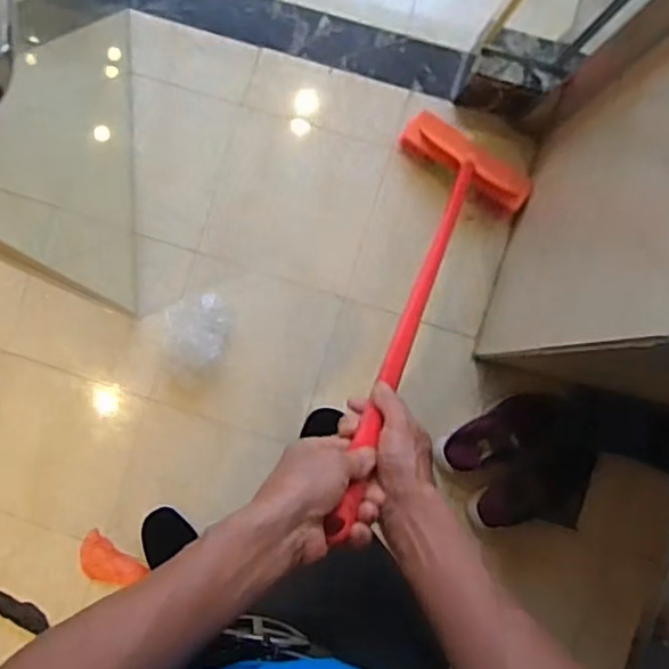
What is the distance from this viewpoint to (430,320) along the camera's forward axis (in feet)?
4.33

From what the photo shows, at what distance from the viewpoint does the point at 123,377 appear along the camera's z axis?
1234mm

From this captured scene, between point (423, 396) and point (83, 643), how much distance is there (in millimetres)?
975

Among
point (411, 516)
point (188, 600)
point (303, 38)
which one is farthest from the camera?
point (303, 38)

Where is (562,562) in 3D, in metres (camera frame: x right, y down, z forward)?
(0.390, 0.405, 1.270)

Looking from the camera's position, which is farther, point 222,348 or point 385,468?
point 222,348

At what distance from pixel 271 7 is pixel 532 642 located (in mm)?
1166

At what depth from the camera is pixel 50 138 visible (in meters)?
1.23

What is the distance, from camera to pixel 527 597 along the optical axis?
1.25 m

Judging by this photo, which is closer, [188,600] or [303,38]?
[188,600]

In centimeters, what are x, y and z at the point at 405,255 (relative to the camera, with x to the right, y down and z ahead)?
(12.0, -14.3, 128.3)

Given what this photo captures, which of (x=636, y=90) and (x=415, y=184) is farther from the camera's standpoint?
(x=415, y=184)

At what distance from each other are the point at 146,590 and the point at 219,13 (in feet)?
3.79

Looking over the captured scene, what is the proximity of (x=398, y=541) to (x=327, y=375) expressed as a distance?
2.377 ft

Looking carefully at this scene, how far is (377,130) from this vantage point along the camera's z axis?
51.19 inches

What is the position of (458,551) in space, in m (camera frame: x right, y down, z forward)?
(0.083, 0.151, 0.487)

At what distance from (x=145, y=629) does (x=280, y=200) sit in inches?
40.33

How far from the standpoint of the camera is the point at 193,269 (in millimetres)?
1256

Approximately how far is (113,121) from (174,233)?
0.794 ft

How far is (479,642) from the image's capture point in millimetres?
449

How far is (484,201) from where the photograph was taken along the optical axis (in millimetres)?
1280

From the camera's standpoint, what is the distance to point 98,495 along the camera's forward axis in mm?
1190

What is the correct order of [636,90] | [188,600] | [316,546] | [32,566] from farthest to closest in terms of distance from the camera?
[32,566] > [636,90] > [316,546] > [188,600]
